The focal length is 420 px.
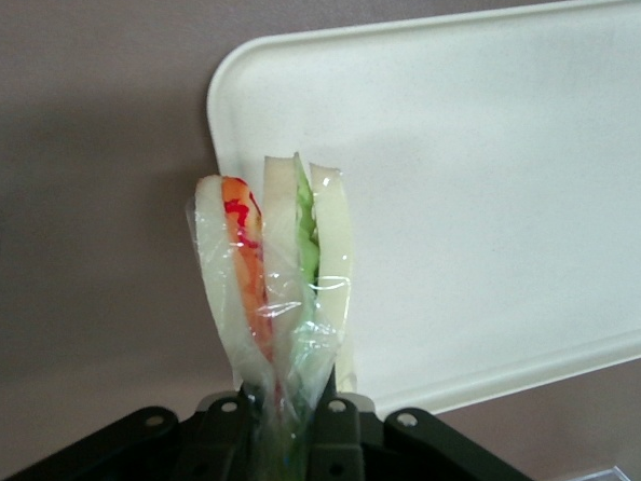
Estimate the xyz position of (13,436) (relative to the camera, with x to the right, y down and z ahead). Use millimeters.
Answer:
(-192, 122, 264)

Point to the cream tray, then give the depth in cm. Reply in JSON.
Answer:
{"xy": [496, 191], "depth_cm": 26.4}

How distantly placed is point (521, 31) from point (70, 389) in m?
0.339

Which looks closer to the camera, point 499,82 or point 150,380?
point 499,82

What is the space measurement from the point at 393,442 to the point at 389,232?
0.166m

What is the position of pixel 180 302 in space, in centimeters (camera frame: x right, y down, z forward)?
(-8.4, 3.7, 25.1)

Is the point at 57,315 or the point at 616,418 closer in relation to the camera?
the point at 57,315

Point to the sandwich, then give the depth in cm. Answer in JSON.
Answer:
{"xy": [275, 268], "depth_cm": 12.8}

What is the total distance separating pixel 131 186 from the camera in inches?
8.67

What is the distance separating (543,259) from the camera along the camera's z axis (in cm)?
29.2

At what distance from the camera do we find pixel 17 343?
0.791ft

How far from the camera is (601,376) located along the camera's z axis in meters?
0.355

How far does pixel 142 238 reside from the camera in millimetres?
232

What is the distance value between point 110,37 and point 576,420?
45.2 cm

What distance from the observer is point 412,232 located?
263mm

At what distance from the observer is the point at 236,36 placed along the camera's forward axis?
20.3 centimetres

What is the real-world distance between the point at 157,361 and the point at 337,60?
208 millimetres

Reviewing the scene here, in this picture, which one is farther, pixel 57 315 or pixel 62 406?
pixel 62 406

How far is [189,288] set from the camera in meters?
0.249
